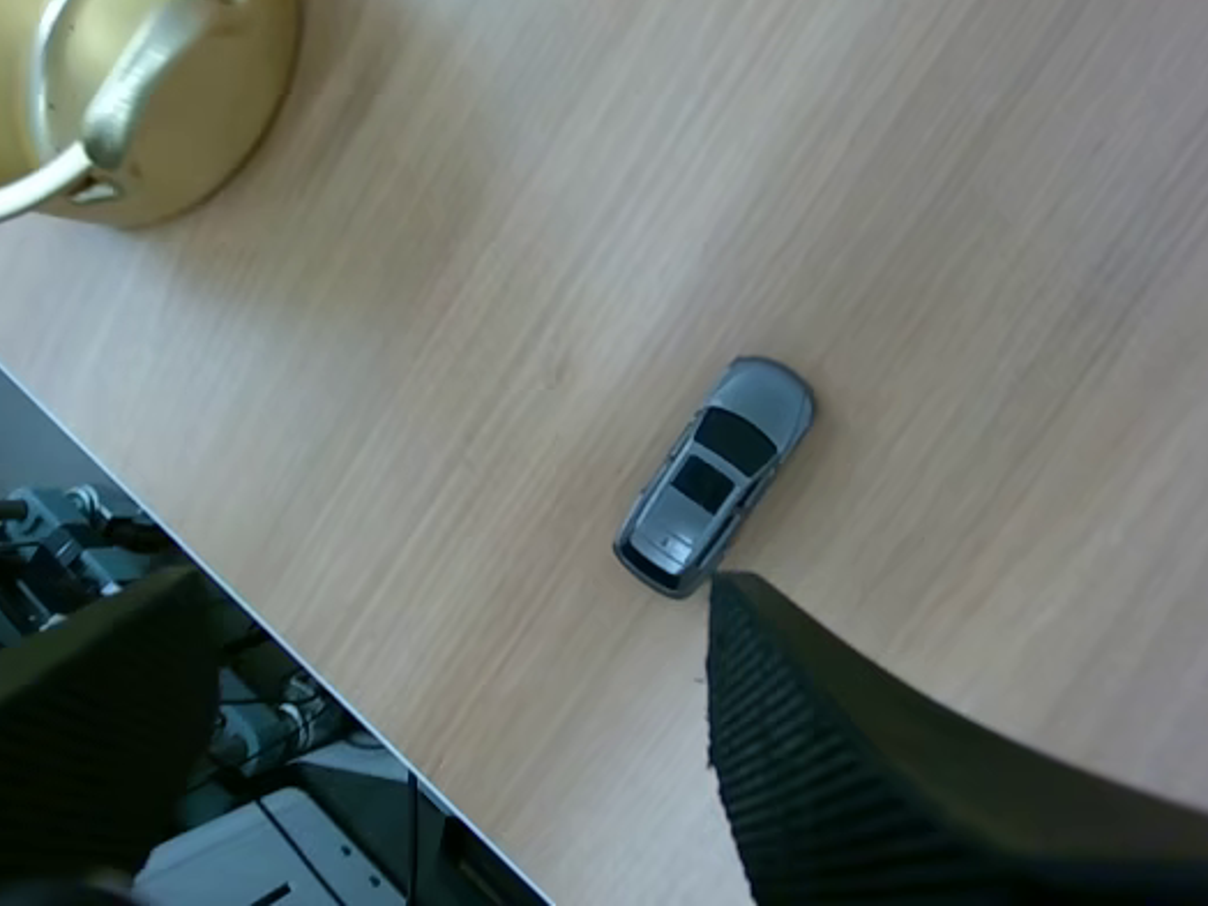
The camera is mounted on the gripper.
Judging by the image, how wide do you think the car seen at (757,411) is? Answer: approximately 2.5 centimeters
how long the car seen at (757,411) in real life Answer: approximately 6.6 centimeters
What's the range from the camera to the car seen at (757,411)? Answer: approximately 22.9 centimeters
